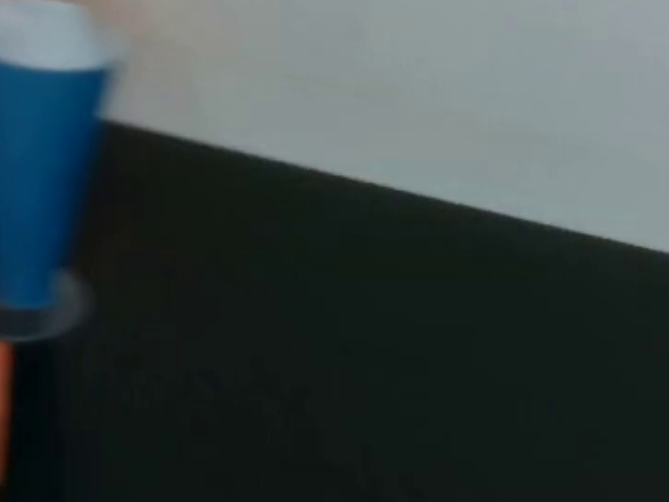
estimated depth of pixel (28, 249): 473 mm
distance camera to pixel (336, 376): 495 mm
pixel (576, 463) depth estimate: 477 mm
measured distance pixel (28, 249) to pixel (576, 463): 246 mm
